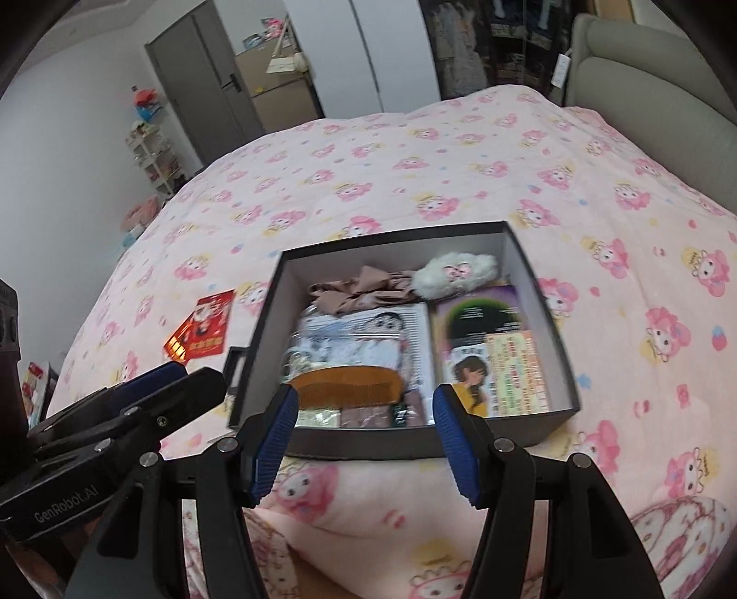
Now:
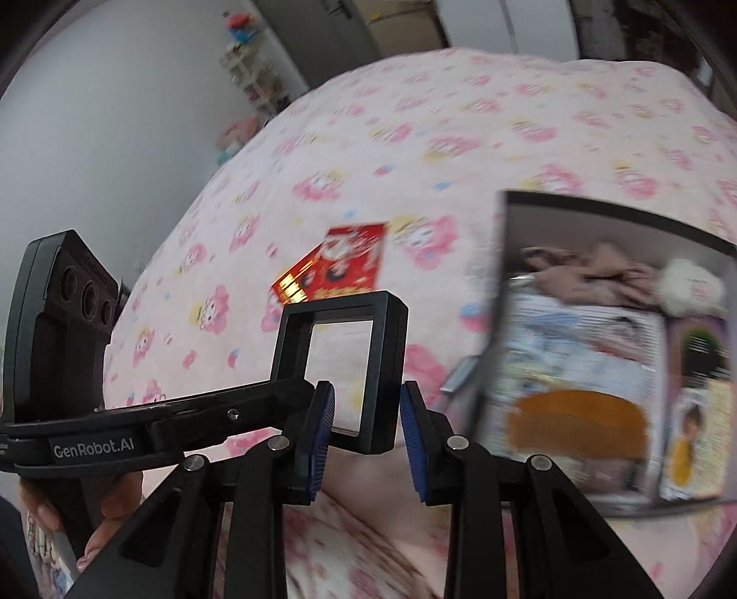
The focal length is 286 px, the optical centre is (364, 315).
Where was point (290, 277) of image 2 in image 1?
[175, 338]
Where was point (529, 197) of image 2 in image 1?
[303, 251]
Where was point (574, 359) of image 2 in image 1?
[336, 349]
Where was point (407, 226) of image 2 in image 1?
[247, 289]
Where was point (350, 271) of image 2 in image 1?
[210, 327]
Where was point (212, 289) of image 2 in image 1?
[125, 355]
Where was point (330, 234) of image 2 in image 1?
[199, 303]
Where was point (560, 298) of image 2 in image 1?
[332, 313]
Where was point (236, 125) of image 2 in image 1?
[138, 207]
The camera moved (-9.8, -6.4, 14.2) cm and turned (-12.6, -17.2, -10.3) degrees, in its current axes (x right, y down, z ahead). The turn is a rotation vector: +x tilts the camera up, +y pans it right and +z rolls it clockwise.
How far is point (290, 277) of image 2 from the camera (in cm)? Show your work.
In image 1: (175, 338)
Lens distortion: too large to triangulate
Depth ≈ 38.6 cm
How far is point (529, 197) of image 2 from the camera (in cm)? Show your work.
In image 1: (303, 251)
Lens distortion: too large to triangulate
Depth ≈ 20.2 cm
